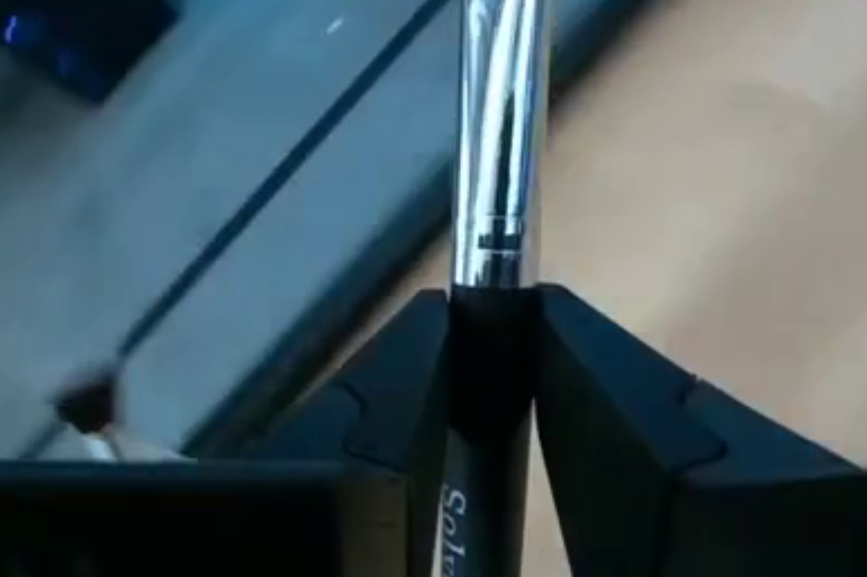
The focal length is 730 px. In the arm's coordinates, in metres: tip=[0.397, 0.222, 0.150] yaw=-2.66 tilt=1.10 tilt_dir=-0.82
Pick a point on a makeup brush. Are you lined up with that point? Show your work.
Makeup brush: at (497, 41)
Spot straight below the gripper: (487, 331)
Offset right in the picture ~ 0.017 m
Offset up in the picture ~ 0.023 m
Picture right, in the arm's axes = (cos(yaw), sin(yaw)) = (cos(-2.66), sin(-2.66)) = (-0.886, -0.463)
Picture up, in the arm's axes = (-sin(yaw), cos(yaw)) = (0.463, -0.886)
Move = offset right * picture right + offset up * picture up = 0.017 * (-0.886, -0.463) + 0.023 * (0.463, -0.886) = (-0.004, -0.028) m
Goal = tip + move = (0.397, 0.222) + (-0.004, -0.028) = (0.393, 0.194) m
Distance to move = sqrt((-0.004)**2 + (-0.028)**2) = 0.028 m
Lined up (within 0.02 m)? 0.028 >= 0.02, so no
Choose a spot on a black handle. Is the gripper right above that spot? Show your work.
Black handle: at (486, 353)
Spot straight below the gripper: (487, 331)
Offset right in the picture ~ 0.004 m
Offset up in the picture ~ -0.009 m
Picture right, in the arm's axes = (cos(yaw), sin(yaw)) = (cos(-2.66), sin(-2.66)) = (-0.886, -0.463)
Picture up, in the arm's axes = (-sin(yaw), cos(yaw)) = (0.463, -0.886)
Move = offset right * picture right + offset up * picture up = 0.004 * (-0.886, -0.463) + (-0.009) * (0.463, -0.886) = (-0.008, 0.006) m
Goal = tip + move = (0.397, 0.222) + (-0.008, 0.006) = (0.389, 0.228) m
Distance to move = sqrt((-0.008)**2 + 0.006**2) = 0.010 m
Lined up (within 0.02 m)? 0.010 < 0.02, so yes
